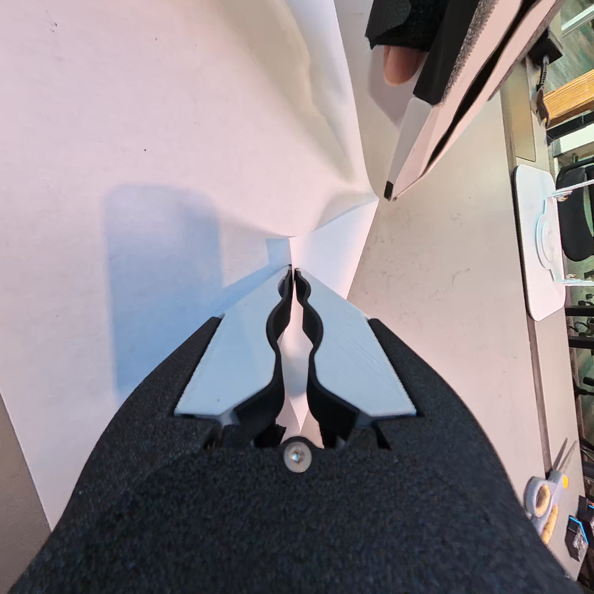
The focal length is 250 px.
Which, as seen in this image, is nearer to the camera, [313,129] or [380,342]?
[380,342]

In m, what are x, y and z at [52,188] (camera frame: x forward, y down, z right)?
(0.100, -0.043, -0.098)

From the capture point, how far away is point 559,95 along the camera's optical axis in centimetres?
168.6

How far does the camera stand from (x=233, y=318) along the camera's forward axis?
0.315 ft

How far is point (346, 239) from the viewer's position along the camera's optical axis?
0.595ft

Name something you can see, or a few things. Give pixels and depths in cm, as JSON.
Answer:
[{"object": "paper", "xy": [160, 129], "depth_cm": 12.1}, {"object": "table", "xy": [434, 321], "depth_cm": 23.5}]

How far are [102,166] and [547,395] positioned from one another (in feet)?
1.914

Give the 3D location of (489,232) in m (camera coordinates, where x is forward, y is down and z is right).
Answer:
(0.301, -0.078, 0.233)

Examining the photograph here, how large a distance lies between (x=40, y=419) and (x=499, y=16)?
9.15 inches

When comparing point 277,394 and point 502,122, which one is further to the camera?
point 502,122

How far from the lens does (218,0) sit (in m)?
0.138

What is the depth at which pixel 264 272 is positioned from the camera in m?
0.147

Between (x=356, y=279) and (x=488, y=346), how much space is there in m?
0.218

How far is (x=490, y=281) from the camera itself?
0.298 meters

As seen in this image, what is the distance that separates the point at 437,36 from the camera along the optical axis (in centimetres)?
10.0

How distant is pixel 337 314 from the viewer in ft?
0.325

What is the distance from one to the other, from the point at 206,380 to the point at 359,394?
0.044 meters

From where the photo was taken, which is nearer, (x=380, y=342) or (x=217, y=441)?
(x=217, y=441)
